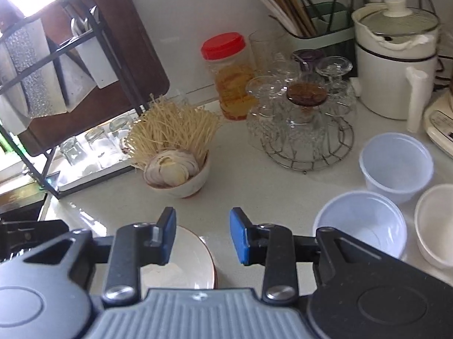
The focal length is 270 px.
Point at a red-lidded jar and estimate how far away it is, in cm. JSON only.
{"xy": [226, 55], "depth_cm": 50.5}
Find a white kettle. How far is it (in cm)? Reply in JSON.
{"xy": [395, 35], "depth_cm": 32.5}
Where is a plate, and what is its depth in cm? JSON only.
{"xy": [189, 269], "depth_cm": 34.7}
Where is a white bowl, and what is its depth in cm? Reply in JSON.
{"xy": [193, 185], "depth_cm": 41.3}
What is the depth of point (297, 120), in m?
0.38
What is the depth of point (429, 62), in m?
0.33
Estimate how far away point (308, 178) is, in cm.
41.1
